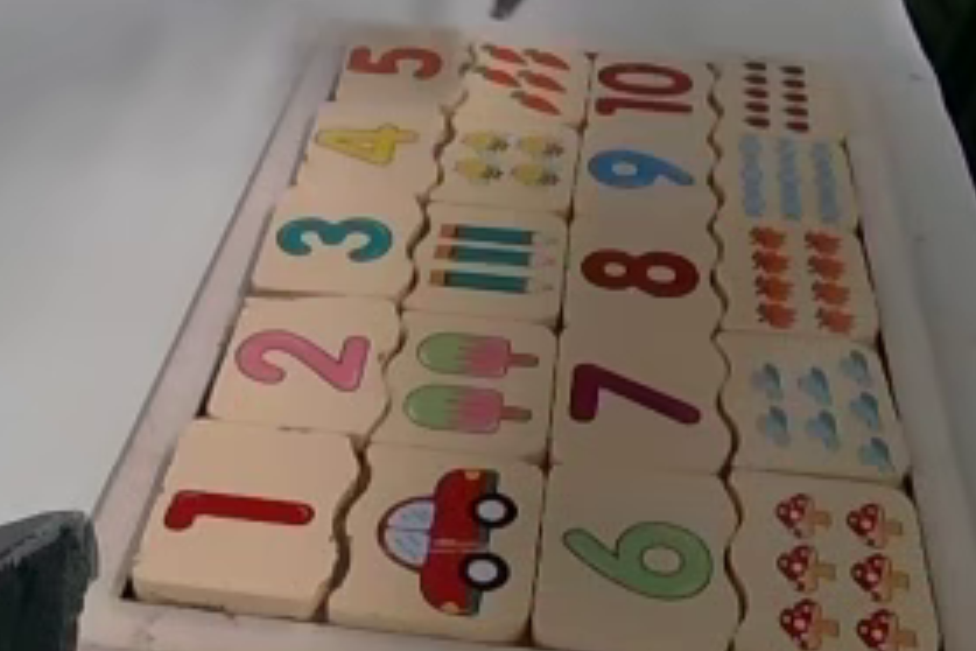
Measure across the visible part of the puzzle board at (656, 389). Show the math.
Actual span ≈ 13.1 cm
Endpoints: (178, 336), (947, 422)
Span in the image = √((947 - 178)² + (422 - 336)²) = 774 px
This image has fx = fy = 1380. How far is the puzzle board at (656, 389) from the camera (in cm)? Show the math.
Distance from the camera = focal length · actual span / span in the image = 1380 · 13.1 / 774 = 23.4 cm
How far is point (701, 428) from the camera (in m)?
0.221
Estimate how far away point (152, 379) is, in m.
0.231
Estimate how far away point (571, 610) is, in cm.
19.1
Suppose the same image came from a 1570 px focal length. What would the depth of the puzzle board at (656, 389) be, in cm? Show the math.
Distance from the camera = focal length · actual span / span in the image = 1570 · 13.1 / 774 = 26.6 cm
